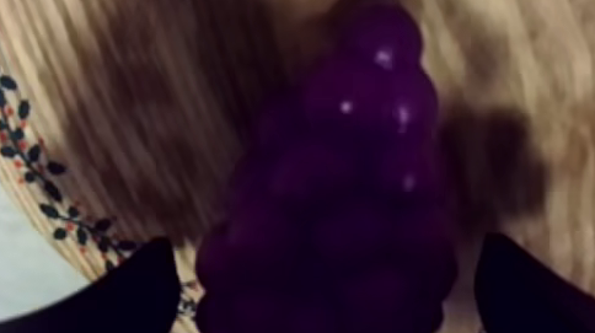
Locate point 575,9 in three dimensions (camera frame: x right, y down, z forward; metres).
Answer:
(0.071, -0.040, 0.102)

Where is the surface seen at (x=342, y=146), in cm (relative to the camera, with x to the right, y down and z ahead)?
(0.9, -0.4, 9.5)

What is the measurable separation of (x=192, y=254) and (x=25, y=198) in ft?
0.22

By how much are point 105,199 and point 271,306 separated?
0.08 meters

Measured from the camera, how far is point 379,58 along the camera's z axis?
93mm

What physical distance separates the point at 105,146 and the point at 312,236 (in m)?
0.08

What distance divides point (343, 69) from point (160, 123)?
0.214 ft

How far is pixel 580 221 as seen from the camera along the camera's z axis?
0.436ft

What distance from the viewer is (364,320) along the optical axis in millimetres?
99

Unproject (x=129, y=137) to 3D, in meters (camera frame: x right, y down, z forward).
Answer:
(-0.051, -0.009, 0.139)

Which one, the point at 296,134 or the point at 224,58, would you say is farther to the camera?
the point at 224,58

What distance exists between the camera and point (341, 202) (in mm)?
96

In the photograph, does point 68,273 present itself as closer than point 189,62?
No

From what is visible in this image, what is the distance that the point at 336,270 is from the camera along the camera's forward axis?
0.321 feet

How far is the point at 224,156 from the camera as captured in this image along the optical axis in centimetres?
13.9

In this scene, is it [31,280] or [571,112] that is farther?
[31,280]

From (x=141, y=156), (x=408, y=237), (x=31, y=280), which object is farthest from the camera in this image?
(x=31, y=280)

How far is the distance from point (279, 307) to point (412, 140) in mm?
46

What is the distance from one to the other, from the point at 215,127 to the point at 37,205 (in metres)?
0.08

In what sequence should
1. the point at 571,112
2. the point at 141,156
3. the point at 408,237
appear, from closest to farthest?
1. the point at 408,237
2. the point at 571,112
3. the point at 141,156

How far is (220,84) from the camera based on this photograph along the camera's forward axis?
0.419ft

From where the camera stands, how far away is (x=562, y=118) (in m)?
0.12

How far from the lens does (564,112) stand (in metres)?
0.12
